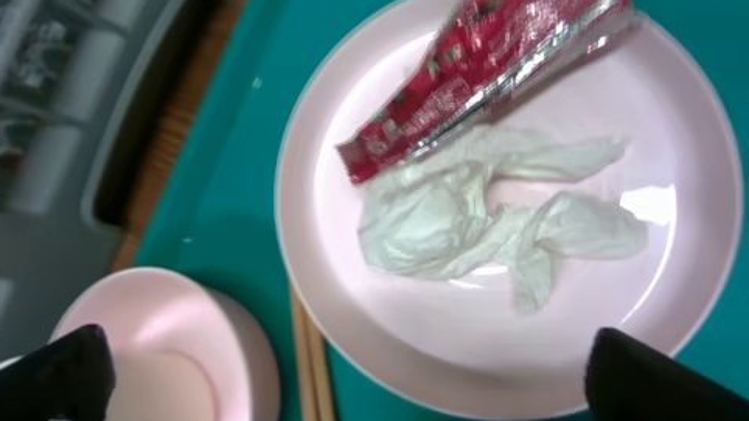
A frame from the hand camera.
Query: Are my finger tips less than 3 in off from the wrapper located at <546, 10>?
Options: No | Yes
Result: No
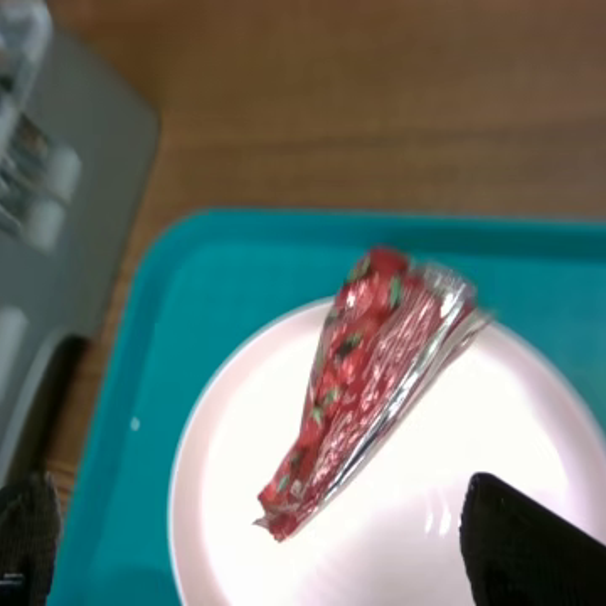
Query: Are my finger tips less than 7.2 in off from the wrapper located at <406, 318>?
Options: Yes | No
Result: Yes
